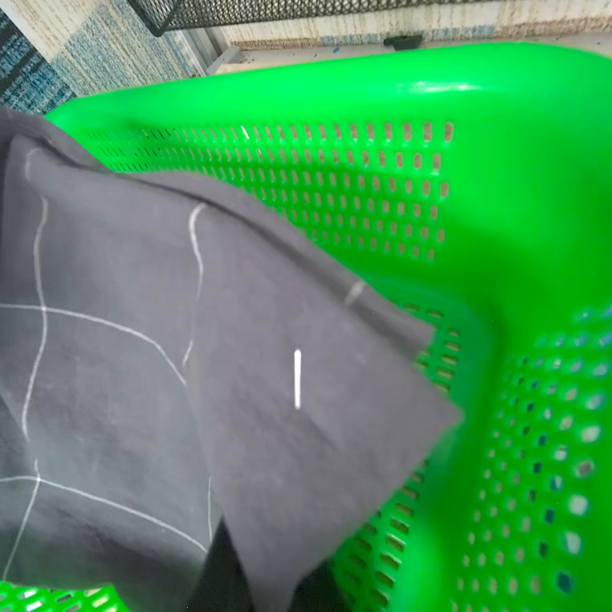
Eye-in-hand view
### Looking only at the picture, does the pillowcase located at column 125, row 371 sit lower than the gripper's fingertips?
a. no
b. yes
a

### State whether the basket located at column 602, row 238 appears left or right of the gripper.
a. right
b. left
a

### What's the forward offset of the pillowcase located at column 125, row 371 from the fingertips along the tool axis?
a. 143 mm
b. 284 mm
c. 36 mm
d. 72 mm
c

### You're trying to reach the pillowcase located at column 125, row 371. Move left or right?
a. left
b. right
a

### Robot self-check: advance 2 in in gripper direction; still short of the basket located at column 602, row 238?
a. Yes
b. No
b

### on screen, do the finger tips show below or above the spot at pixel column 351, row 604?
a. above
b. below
a

